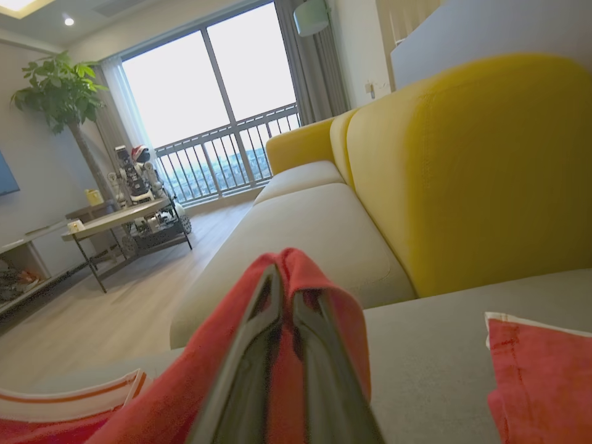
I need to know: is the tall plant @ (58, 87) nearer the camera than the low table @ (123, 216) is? no
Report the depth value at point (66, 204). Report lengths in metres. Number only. 2.94
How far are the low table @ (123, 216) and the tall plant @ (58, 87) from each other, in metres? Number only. 1.88
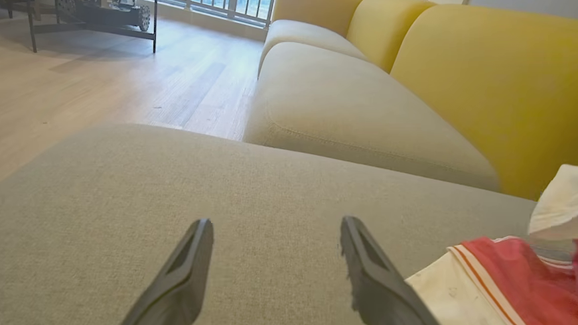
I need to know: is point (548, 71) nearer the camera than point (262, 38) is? yes
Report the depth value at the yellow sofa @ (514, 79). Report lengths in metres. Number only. 0.83
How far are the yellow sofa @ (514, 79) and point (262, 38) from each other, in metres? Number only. 3.17
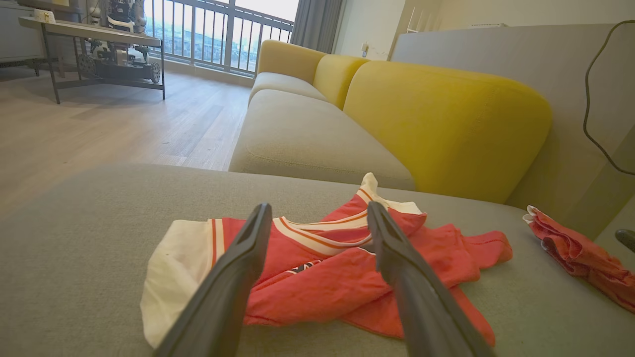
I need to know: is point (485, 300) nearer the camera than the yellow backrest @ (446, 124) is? yes
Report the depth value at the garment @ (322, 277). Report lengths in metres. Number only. 0.22
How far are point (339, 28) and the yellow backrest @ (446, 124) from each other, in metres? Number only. 3.01
